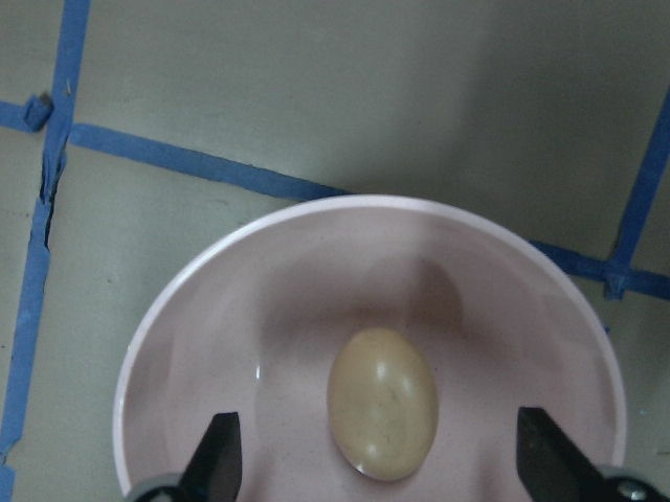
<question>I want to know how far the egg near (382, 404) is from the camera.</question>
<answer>17.5 cm</answer>
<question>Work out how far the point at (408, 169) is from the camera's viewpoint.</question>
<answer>19.8 cm</answer>
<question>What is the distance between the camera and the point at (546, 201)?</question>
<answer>19.9 cm</answer>
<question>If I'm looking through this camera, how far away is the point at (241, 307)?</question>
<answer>18.2 cm</answer>
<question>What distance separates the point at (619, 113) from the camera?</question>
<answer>19.3 cm</answer>
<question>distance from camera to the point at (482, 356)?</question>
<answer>18.8 cm</answer>
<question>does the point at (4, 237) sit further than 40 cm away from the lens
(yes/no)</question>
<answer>no</answer>
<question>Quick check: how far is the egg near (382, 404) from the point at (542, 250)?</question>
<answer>9.3 cm</answer>
